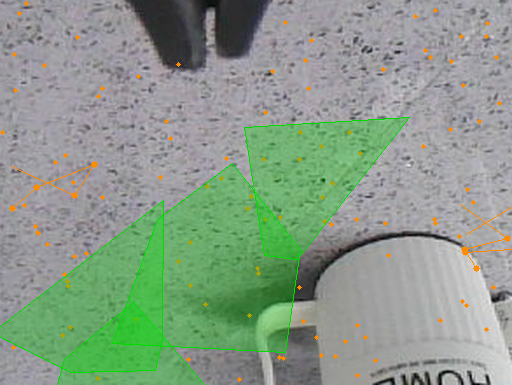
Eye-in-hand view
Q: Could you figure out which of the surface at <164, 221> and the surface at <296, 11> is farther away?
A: the surface at <164, 221>
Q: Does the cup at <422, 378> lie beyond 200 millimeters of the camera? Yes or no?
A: yes
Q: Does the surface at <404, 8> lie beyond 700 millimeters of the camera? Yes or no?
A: no
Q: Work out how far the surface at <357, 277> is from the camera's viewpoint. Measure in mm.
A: 365 millimeters
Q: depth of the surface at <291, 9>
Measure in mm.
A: 283 millimeters
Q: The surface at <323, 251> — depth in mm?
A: 379 millimeters
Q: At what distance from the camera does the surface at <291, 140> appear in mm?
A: 327 millimeters
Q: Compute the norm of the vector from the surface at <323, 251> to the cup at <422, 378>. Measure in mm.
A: 81 millimeters
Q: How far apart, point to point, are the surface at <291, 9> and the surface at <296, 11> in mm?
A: 2 millimeters
